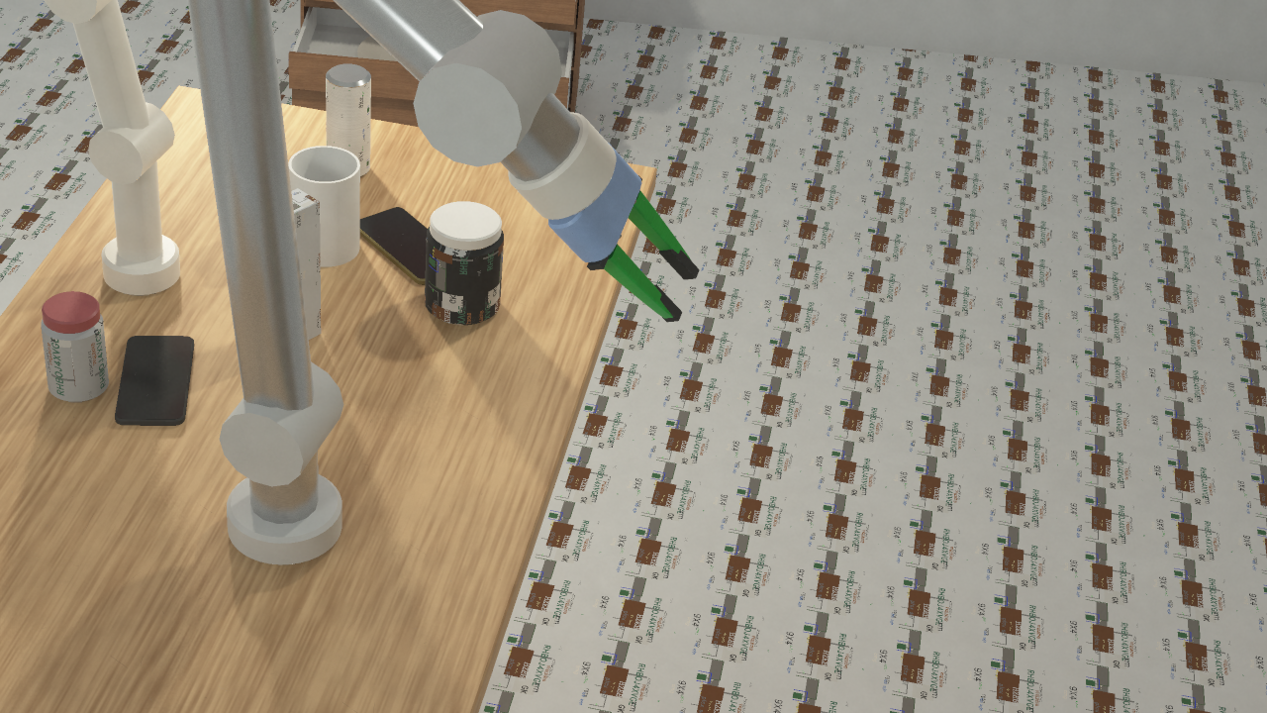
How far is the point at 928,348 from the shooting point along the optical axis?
379.1 centimetres

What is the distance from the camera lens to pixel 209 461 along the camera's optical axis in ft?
6.401

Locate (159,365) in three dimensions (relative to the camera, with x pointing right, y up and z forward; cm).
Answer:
(-49.5, -1.0, 205.2)

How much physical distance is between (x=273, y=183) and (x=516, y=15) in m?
0.304

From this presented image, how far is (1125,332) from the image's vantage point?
389.3 centimetres

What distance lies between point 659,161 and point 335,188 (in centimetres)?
212.6

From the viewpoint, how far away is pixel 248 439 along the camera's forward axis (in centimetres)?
176.6

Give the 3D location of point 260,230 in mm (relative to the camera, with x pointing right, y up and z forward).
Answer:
(-313, 106, 1649)

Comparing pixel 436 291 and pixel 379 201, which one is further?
pixel 379 201

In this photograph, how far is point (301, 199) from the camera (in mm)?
2030

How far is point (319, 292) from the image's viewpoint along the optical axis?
6.885 feet

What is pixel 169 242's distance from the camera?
7.172 ft

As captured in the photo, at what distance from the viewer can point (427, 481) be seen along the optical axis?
6.418ft

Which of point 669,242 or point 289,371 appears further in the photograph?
point 289,371

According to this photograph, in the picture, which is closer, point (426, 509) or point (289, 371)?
point (289, 371)

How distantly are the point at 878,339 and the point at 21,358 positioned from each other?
81.54 inches

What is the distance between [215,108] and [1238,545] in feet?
7.708
